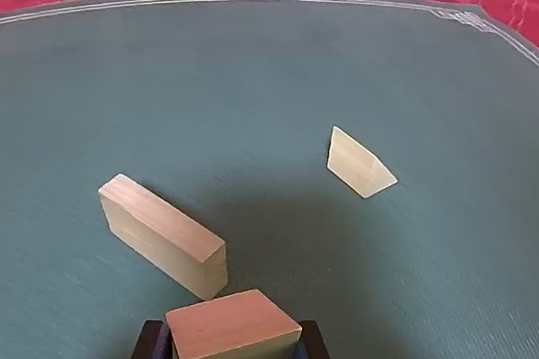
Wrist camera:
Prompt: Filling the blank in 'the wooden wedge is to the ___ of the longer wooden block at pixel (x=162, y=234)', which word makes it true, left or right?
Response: right

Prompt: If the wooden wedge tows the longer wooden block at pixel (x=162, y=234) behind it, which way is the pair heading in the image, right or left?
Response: right

